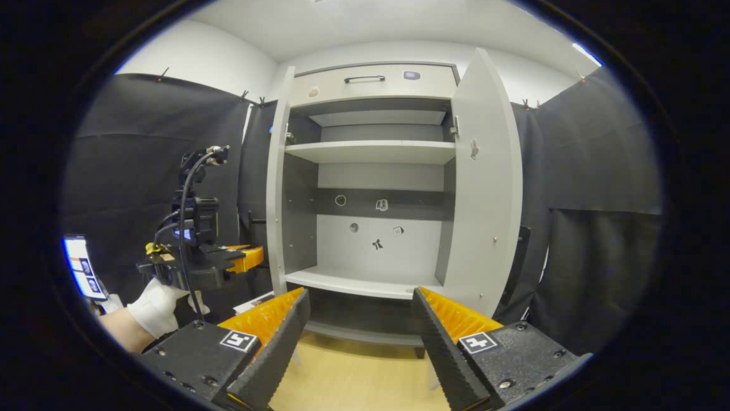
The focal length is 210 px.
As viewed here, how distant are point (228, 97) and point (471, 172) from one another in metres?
1.318

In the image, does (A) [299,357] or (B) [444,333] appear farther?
(A) [299,357]

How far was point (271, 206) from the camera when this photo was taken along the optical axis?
489mm

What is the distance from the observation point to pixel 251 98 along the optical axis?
1046mm

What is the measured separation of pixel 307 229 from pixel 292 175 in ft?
0.844

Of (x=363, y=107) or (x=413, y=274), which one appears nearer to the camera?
(x=363, y=107)

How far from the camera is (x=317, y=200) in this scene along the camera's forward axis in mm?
836

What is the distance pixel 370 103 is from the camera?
0.523 m

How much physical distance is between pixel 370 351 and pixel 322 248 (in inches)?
20.85

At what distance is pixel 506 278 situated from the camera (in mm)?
193

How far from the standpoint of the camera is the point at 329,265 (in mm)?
851

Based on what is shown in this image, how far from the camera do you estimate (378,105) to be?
0.533m

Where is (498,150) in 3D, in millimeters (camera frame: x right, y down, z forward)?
(182, -86, 220)

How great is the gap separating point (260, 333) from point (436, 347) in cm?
9.5

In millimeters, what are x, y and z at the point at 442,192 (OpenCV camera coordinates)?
(298, -57, 734)

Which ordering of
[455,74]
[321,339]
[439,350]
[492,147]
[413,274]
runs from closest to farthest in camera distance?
[439,350] < [492,147] < [455,74] < [321,339] < [413,274]

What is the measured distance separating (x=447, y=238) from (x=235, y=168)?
3.855 feet

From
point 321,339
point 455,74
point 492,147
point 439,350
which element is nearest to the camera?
point 439,350

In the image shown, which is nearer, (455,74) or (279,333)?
(279,333)

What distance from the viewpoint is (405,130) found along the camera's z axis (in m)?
0.739

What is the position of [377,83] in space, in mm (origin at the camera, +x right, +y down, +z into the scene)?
(38, -396, 476)

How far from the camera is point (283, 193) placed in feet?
1.877

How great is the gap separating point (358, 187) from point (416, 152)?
1.108 feet
